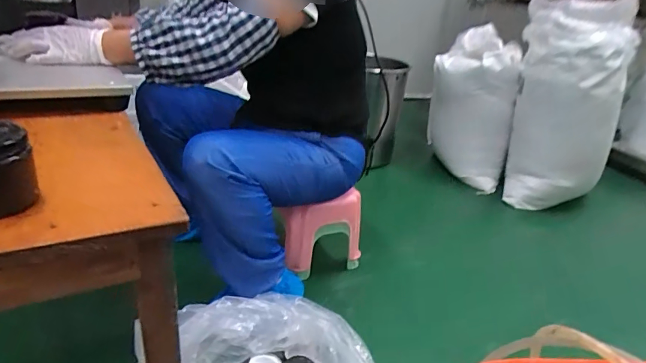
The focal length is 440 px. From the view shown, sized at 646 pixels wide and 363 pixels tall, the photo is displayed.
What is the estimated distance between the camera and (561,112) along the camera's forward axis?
139.8 centimetres

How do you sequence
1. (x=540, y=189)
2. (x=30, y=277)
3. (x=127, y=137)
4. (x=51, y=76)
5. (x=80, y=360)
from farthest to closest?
(x=540, y=189), (x=80, y=360), (x=51, y=76), (x=127, y=137), (x=30, y=277)

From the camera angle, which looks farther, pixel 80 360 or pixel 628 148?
pixel 628 148

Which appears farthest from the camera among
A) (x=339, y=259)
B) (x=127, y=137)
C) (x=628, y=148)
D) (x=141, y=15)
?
(x=628, y=148)

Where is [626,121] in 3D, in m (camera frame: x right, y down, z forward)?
(1.270, -0.249, 1.840)

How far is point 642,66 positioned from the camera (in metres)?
1.773

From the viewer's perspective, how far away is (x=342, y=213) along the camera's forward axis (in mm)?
1064

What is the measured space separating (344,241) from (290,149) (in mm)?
342

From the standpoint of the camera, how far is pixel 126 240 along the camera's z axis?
0.380 metres

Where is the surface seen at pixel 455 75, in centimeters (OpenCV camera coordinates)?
(43.6, -35.0, 144.9)

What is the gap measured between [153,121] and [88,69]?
31.7cm

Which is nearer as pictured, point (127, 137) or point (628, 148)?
point (127, 137)

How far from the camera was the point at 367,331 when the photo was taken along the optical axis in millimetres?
1050

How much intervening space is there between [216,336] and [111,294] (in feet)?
0.717

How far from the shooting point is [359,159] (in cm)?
97.9

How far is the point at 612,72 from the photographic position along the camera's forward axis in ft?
4.260

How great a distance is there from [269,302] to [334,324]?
0.137 meters

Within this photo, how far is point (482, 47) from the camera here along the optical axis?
4.828 feet

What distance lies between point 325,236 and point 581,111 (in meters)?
0.925

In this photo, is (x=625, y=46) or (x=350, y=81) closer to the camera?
(x=350, y=81)

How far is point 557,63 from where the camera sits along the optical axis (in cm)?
130.9

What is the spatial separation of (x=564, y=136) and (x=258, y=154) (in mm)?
1124

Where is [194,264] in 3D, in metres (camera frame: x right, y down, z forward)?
(-0.278, 0.179, 0.947)
